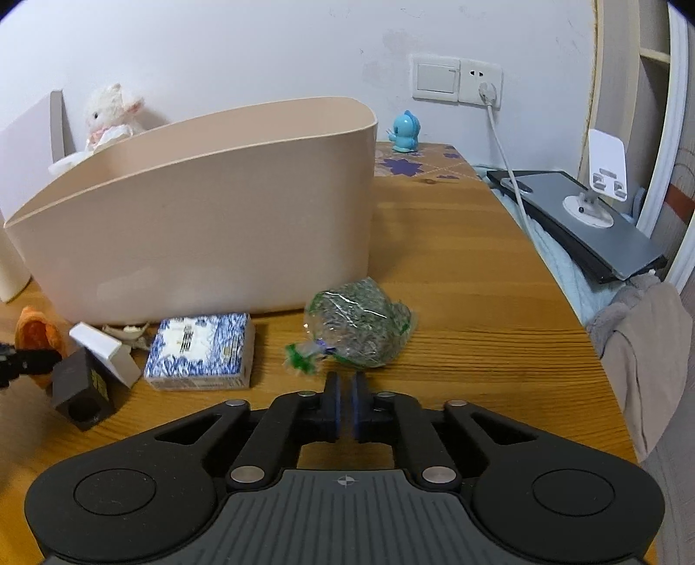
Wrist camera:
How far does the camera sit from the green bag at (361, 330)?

0.145 m

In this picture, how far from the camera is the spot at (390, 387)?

0.173 m

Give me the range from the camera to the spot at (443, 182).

0.389 m

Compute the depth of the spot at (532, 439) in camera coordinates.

0.066 m

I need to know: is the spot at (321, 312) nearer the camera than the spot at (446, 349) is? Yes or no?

yes

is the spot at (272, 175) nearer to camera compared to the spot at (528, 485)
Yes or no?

no

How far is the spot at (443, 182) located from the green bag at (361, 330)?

0.320 m

